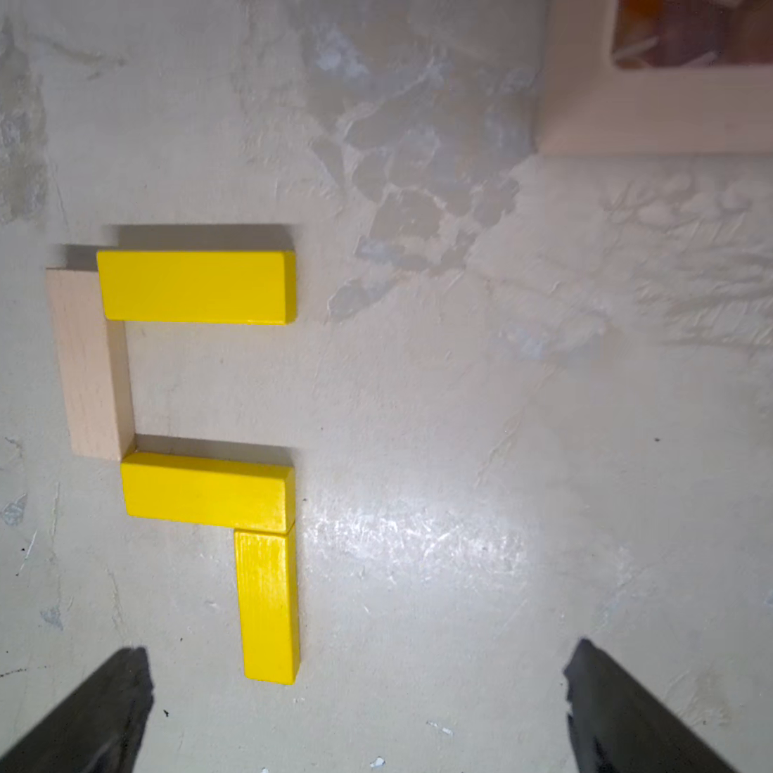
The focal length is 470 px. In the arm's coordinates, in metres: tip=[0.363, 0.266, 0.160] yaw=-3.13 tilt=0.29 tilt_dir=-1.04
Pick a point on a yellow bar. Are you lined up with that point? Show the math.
Yellow bar: at (156, 285)
Where the gripper would land: (404, 463)
Offset right in the picture: about -0.115 m
Offset up in the picture: about 0.079 m
Picture right, in the arm's axes = (cos(yaw), sin(yaw)) = (cos(-3.13), sin(-3.13)) = (-1.000, -0.012)
Picture up, in the arm's axes = (-sin(yaw), cos(yaw)) = (0.012, -1.000)
Move = offset right * picture right + offset up * picture up = -0.115 * (-1.000, -0.012) + 0.079 * (0.012, -1.000) = (0.116, -0.078) m
New position = tip + move = (0.363, 0.266) + (0.116, -0.078) = (0.479, 0.188) m
Distance to move = sqrt(0.116^2 + (-0.078)^2) = 0.140 m
Lined up (within 0.02 m)? 0.140 >= 0.02, so no
